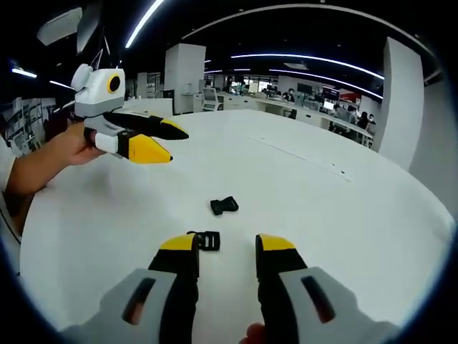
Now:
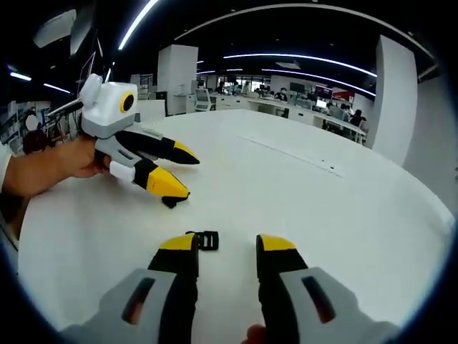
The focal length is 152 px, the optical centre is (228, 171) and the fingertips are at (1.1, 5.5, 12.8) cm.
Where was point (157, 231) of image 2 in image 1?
[159, 231]
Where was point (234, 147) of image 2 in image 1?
[241, 148]
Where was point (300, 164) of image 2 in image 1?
[307, 166]
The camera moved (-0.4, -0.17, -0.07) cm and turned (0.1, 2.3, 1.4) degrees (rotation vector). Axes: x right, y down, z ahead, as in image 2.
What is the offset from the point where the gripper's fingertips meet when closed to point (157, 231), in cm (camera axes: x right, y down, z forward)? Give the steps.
In image 1: (159, 231)
Lens distortion: too large to triangulate
Estimated depth ≈ 13.7 cm
Right of the camera ≈ -7.4 cm
Down from the camera ≈ 6.2 cm
Offset = (right, down, depth) − fingertips = (-7.4, 6.2, 13.7) − (1.1, 5.5, 12.8) = (-8.5, 0.7, 0.9) cm
Would the fingertips close on that exact spot? no
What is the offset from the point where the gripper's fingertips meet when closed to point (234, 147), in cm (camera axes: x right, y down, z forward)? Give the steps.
In image 1: (241, 148)
Lens distortion: small
Without the rotation = (241, 148) rotated by (-0.1, -2.3, -1.4) degrees = (234, 148)
Shift in y = 148 − 147 = 1 px, too small to triangulate
Estimated depth ≈ 34.1 cm
Right of the camera = (x − centre x) × depth ÷ focal length = (234 − 228) × 34.1 ÷ 152 = 1.3 cm
Down from the camera = (y − centre y) × depth ÷ focal length = (147 − 171) × 34.1 ÷ 152 = -5.4 cm
Offset = (right, down, depth) − fingertips = (1.3, -5.4, 34.1) − (1.1, 5.5, 12.8) = (0.2, -10.9, 21.3) cm
Would the fingertips close on that exact spot? no
